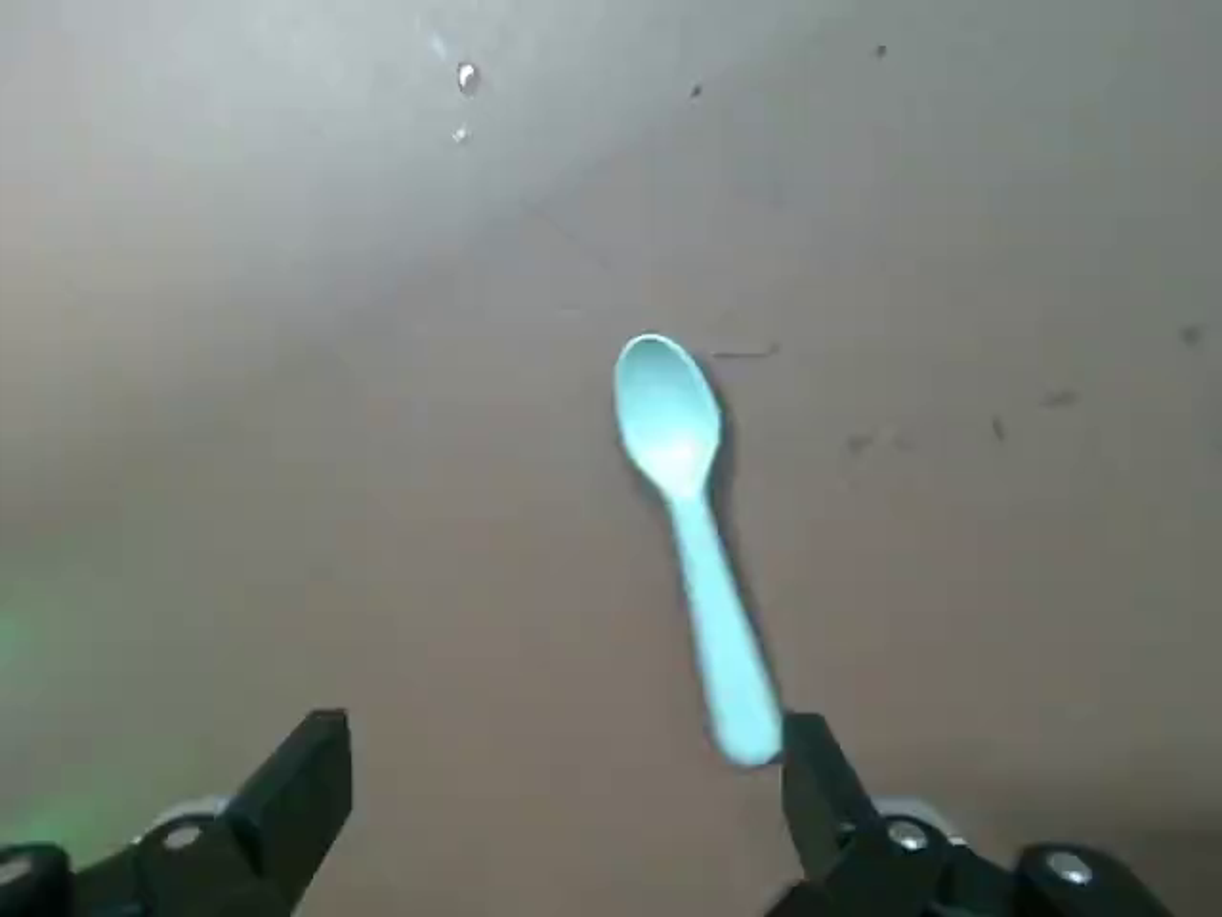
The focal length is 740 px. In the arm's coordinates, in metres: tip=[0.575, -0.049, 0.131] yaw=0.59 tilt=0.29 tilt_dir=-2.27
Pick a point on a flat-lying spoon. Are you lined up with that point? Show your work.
Flat-lying spoon: pixel (692, 537)
Spot straight below the gripper: (686, 545)
Error right in the image ~ 0.002 m
Error up in the image ~ 0.003 m
Image right, in the arm's axes = (cos(yaw), sin(yaw)) = (cos(0.59), sin(0.59)) = (0.831, 0.556)
Image up, in the arm's axes = (-sin(yaw), cos(yaw)) = (-0.556, 0.831)
Move = error right * image right + error up * image up = 0.002 * (0.831, 0.556) + 0.003 * (-0.556, 0.831) = (0.000, 0.004) m
Goal = tip + move = (0.575, -0.049) + (0.000, 0.004) = (0.575, -0.045) m
Length of the move = sqrt(0.000**2 + 0.004**2) = 0.004 m
Lined up (within 0.02 m)? 0.004 < 0.02, so yes
